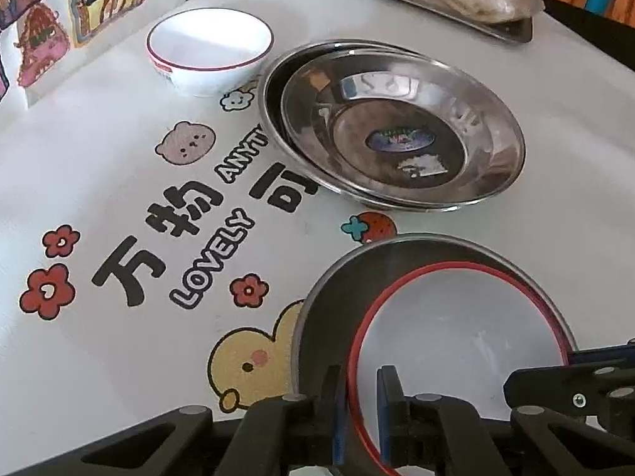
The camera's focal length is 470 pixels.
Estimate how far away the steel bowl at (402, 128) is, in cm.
29.2
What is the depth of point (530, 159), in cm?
34.2
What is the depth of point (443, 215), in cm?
28.6
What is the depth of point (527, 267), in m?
0.28
